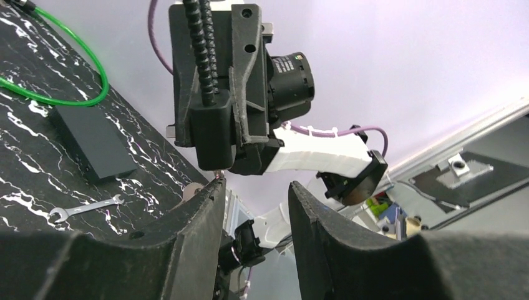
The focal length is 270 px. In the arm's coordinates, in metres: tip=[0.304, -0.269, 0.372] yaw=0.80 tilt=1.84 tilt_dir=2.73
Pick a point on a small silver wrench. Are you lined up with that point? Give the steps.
Small silver wrench: pixel (65, 212)
Where the gripper would land if it went straight down: below the picture
Error right in the picture ≈ -0.042 m
Error up in the picture ≈ 0.209 m
Picture right, in the arm's axes = (cos(yaw), sin(yaw)) = (cos(0.80), sin(0.80)) = (0.697, 0.717)
Picture up, in the arm's axes = (-sin(yaw), cos(yaw)) = (-0.717, 0.697)
Move = error right * picture right + error up * picture up = -0.042 * (0.697, 0.717) + 0.209 * (-0.717, 0.697) = (-0.179, 0.116) m
Target = tip + move = (0.304, -0.269) + (-0.179, 0.116) = (0.125, -0.153) m
Length of the move = sqrt((-0.179)^2 + 0.116^2) = 0.213 m
Lined up (within 0.02 m)? 0.213 >= 0.02, so no
